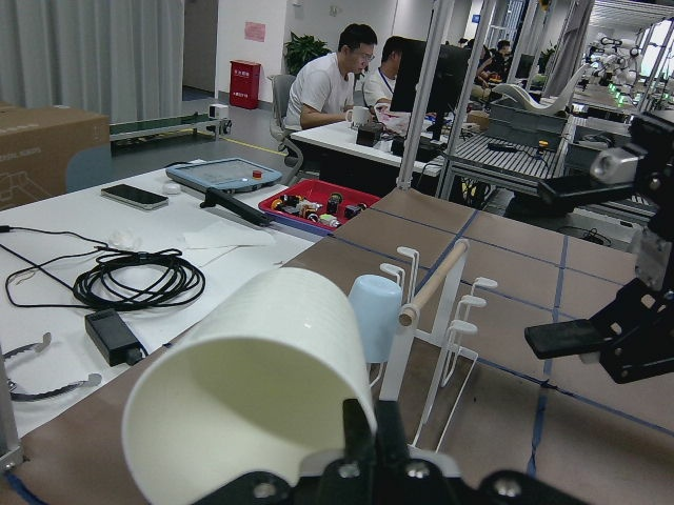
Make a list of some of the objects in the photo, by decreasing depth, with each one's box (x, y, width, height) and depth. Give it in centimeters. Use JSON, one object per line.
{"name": "red plastic tray", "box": [258, 180, 122, 56], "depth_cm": 144.2}
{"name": "blue tablet device", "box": [165, 158, 117, 35], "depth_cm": 142.9}
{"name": "smartphone", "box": [101, 184, 67, 26], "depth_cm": 125.9}
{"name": "coiled black cable", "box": [73, 248, 132, 63], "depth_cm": 92.3}
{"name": "black power adapter", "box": [85, 309, 58, 57], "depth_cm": 72.0}
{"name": "light blue cup", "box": [349, 275, 53, 88], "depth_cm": 54.2}
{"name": "white cup rack", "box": [379, 239, 118, 212], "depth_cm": 52.1}

